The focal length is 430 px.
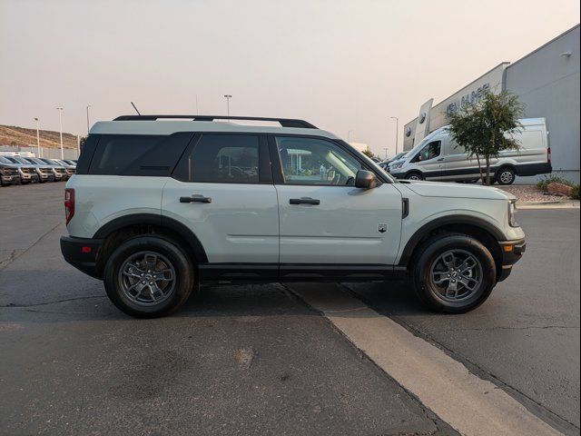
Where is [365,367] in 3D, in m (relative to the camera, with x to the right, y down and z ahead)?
(0.59, 1.18, 3.37)

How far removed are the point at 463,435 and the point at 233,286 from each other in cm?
353

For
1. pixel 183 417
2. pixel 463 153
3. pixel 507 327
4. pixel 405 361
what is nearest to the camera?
pixel 183 417

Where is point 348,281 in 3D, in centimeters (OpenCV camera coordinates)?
(60, 65, 442)

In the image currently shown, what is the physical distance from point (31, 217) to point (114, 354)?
1037 centimetres

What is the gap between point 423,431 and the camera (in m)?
2.55

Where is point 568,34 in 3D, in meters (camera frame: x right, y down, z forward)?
(0.64, -0.42, 0.98)

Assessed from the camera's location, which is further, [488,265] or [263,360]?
[488,265]

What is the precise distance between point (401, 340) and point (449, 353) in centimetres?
44

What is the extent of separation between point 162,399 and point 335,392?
120 cm

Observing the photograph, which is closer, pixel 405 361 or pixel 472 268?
pixel 405 361

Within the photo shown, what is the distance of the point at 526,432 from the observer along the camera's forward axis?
8.39 feet

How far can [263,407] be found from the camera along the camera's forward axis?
282 cm

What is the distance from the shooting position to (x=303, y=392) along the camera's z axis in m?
2.99

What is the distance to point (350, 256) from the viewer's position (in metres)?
4.31

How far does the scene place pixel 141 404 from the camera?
2.86 metres

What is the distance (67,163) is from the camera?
131 ft

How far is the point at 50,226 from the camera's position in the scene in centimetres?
1057

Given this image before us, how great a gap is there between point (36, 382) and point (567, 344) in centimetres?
337

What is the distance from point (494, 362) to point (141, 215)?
135 inches

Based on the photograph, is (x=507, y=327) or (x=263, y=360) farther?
(x=507, y=327)

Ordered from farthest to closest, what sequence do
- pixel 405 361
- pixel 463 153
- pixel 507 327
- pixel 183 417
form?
pixel 463 153, pixel 507 327, pixel 405 361, pixel 183 417

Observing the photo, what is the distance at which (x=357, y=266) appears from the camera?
433 centimetres
